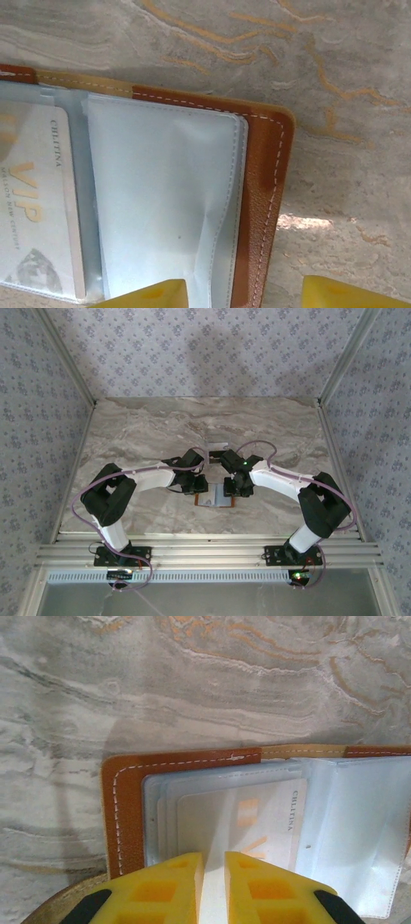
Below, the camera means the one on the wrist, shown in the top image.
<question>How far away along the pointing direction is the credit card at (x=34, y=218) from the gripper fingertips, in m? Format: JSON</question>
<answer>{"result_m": 0.035}</answer>
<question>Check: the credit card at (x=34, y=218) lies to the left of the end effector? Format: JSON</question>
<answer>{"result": true}</answer>
